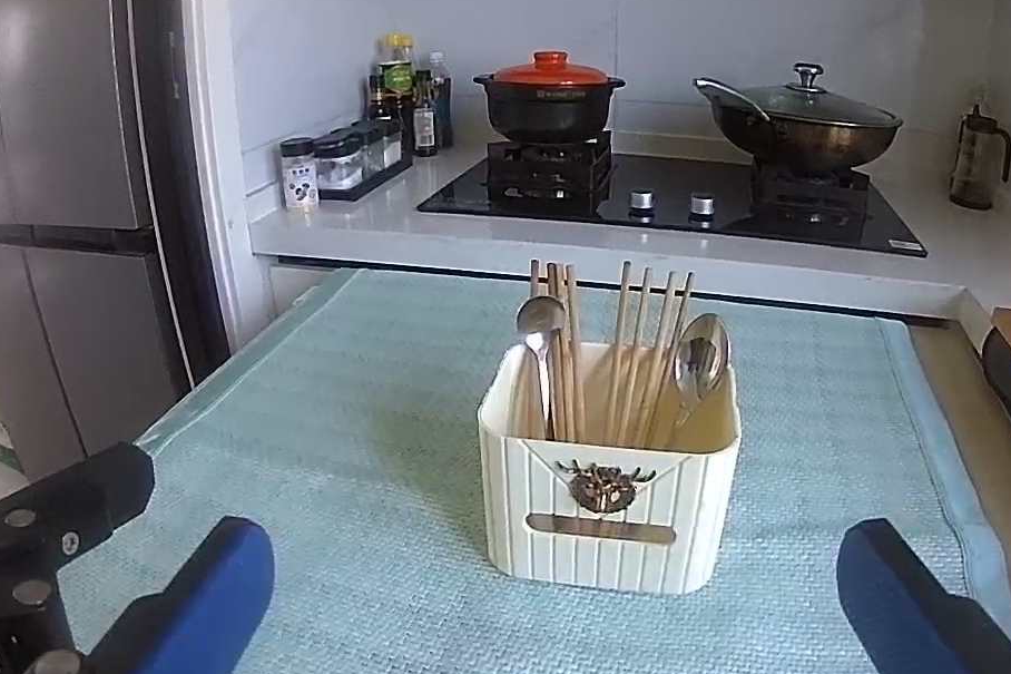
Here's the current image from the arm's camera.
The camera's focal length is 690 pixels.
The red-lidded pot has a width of 0.200 m.
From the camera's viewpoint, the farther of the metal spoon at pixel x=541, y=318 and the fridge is the fridge.
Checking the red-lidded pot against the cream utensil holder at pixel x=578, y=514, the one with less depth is the cream utensil holder.
